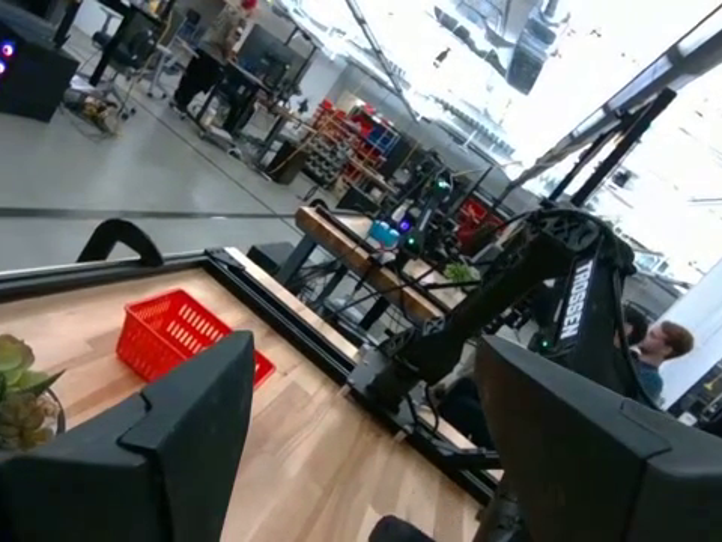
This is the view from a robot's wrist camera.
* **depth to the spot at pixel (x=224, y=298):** 0.756 meters
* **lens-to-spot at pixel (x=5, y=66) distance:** 2.758 meters
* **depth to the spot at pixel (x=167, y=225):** 3.096 meters
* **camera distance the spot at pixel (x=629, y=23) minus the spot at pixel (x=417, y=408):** 3.009 meters
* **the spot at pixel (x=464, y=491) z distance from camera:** 0.736 meters
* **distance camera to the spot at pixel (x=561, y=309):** 0.483 meters
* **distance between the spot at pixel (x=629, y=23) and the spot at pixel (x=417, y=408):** 4.143 meters
